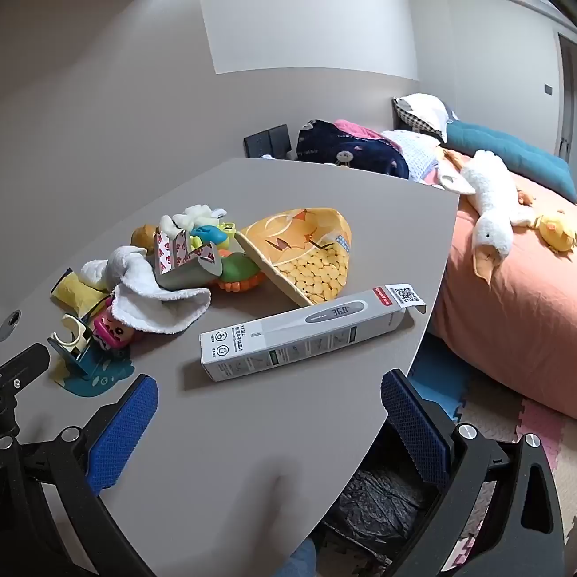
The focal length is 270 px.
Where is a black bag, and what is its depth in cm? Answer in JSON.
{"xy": [385, 502], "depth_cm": 58.2}
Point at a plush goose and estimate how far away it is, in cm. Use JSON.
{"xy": [491, 213], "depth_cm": 61.8}
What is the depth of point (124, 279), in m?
0.211
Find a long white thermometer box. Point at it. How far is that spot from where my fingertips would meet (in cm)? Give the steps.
Where the fingertips would meet: pixel (271, 373), depth ≈ 12.9 cm
Long white thermometer box: pixel (305, 331), depth ≈ 17.5 cm
Ahead = object depth − fingertip depth = 17.5 − 12.9 = 4.6 cm
Right of the fingertips ≈ 2.2 cm
Down from the fingertips ≈ -1.5 cm
Straight-line distance = √(ahead² + right² + down²) = √(4.6² + 2.2² + (-1.5)²) = 5.3 cm
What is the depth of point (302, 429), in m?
0.154
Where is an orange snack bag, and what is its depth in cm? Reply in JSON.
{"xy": [309, 258], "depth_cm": 22.2}
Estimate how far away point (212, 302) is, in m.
0.245
